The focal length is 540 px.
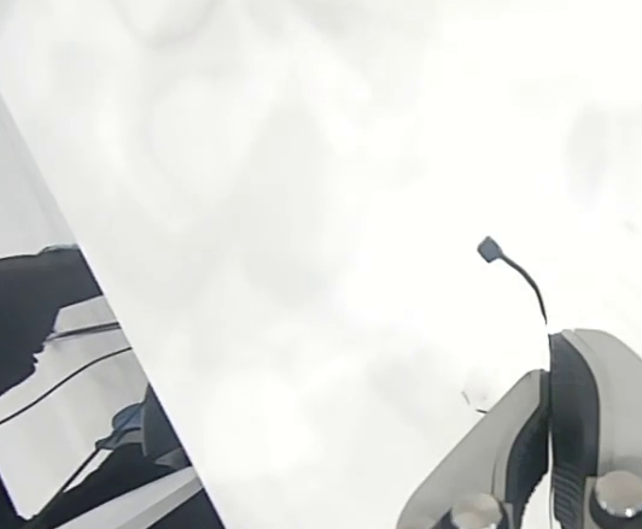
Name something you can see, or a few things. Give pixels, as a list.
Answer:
- zip tie (490, 250)

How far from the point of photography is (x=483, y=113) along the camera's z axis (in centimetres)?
21.8

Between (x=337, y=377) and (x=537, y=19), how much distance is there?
182 mm

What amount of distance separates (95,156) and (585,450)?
1.049 ft

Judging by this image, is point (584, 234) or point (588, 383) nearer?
point (588, 383)

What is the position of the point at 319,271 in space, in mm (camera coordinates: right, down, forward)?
(1, 4, 280)

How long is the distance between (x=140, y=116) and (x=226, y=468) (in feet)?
0.614

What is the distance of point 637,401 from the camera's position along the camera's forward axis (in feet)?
0.285

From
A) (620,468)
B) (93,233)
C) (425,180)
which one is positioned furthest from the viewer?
(93,233)

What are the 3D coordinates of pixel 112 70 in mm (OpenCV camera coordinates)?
(-86, -87, 341)

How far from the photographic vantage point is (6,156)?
1.780 metres

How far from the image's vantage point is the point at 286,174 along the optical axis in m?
0.285

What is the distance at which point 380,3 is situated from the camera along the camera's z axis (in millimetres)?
244

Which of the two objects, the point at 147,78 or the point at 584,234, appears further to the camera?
the point at 147,78

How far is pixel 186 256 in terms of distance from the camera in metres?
0.332

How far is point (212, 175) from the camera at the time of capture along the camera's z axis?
1.024ft

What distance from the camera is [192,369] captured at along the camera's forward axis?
0.342 meters

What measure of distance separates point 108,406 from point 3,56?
1.369 metres
